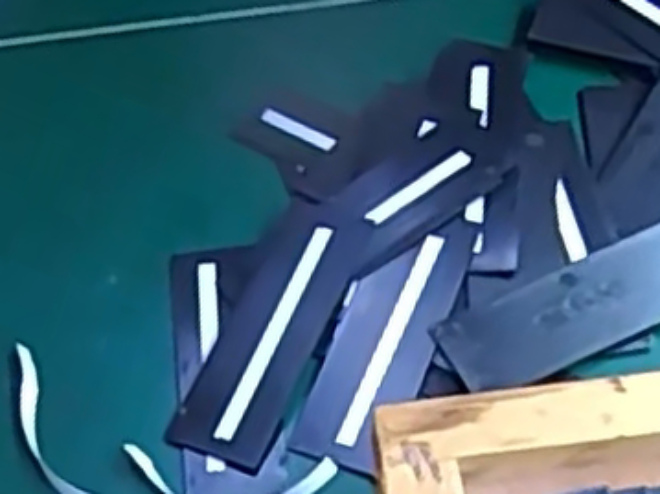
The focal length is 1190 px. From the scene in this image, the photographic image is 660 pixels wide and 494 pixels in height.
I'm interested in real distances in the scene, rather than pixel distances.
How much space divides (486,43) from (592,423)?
0.681 ft

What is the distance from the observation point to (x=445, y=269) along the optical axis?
1.233 feet

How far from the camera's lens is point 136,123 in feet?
1.456

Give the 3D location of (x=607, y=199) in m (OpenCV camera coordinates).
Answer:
(0.089, -0.015, 0.390)

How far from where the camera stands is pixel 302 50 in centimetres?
45.5

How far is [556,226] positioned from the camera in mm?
384

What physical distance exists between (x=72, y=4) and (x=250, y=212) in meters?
0.137

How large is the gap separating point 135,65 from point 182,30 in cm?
2.3

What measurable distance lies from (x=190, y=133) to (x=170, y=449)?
13.4 cm

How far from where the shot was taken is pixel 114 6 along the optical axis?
0.476 metres

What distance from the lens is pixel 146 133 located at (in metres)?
0.440

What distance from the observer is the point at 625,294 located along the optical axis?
36.6 centimetres

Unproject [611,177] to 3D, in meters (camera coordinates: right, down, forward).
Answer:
(0.091, -0.022, 0.396)

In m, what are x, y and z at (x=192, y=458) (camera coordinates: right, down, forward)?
(-0.041, 0.062, 0.342)

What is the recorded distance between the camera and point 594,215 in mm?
386

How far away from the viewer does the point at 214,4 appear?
0.471 meters
